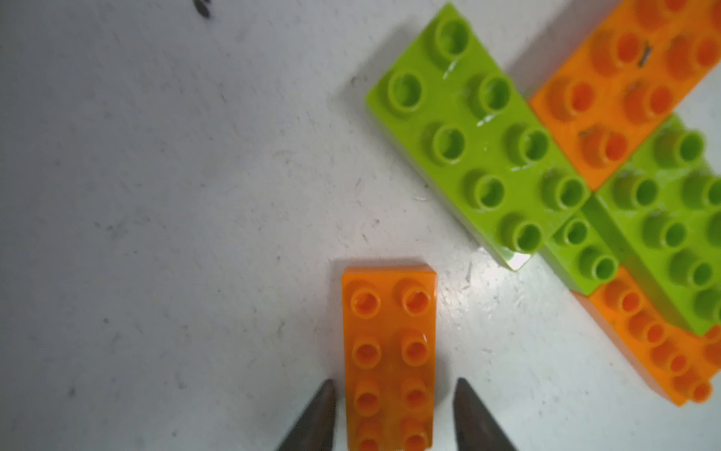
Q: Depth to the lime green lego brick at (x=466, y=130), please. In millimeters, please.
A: 69 mm
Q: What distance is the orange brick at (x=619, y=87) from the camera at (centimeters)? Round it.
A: 7 cm
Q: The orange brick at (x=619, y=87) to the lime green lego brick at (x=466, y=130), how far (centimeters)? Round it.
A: 5 cm
